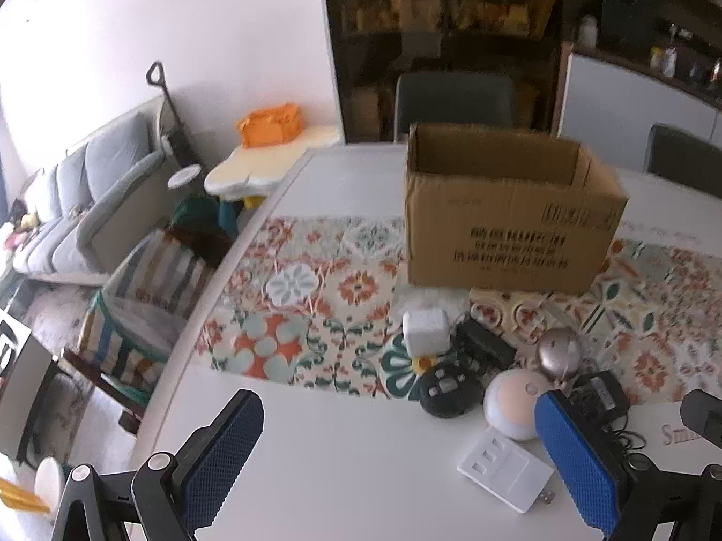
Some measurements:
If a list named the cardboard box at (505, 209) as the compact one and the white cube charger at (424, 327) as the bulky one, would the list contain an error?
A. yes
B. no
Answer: A.
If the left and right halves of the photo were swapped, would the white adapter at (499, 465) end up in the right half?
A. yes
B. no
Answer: B.
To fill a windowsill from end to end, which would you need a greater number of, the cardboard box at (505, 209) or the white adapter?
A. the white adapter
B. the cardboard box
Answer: A.
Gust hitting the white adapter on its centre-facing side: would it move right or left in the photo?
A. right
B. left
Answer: A.
